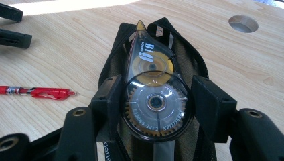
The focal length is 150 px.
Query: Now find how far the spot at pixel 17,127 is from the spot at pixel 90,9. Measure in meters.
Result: 0.249 meters.
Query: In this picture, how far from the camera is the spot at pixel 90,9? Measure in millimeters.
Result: 307 millimeters.
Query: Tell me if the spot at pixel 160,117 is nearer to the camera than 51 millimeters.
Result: No.
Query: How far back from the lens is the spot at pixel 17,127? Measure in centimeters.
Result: 17.9 centimeters.
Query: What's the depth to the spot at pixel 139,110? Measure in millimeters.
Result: 89 millimeters.
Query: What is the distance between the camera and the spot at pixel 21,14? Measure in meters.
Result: 0.285 meters.
